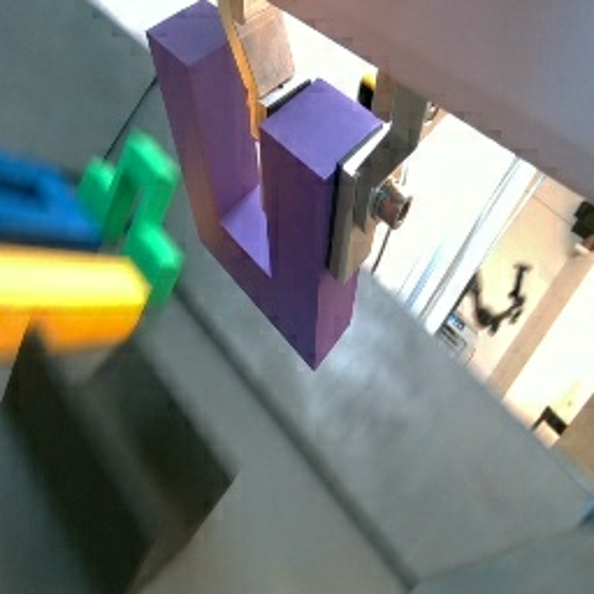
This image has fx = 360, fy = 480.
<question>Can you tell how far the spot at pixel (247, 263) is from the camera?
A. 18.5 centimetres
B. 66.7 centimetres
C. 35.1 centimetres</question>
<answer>A. 18.5 centimetres</answer>
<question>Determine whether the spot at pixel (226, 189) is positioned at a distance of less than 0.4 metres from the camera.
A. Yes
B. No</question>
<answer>A. Yes</answer>
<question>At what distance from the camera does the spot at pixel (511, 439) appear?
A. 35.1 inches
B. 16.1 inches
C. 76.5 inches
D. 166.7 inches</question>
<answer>B. 16.1 inches</answer>
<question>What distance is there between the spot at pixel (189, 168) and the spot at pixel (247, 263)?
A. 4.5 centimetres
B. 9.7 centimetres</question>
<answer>A. 4.5 centimetres</answer>
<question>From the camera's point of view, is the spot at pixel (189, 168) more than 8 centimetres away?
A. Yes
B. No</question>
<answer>A. Yes</answer>
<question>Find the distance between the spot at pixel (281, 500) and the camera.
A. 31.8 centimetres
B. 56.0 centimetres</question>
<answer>A. 31.8 centimetres</answer>
